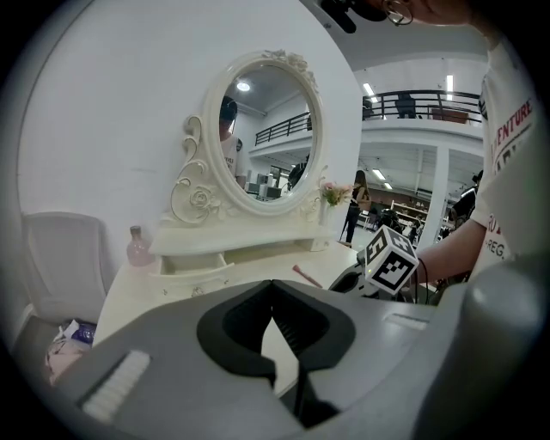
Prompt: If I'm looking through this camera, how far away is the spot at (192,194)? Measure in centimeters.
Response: 32.9

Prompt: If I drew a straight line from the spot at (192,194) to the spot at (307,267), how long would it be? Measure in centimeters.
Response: 44.2

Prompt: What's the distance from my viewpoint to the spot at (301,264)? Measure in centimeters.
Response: 45.6

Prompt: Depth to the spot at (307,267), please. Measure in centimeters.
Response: 43.7

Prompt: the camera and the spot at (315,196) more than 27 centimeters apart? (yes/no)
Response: Yes

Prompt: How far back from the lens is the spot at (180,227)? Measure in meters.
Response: 0.343

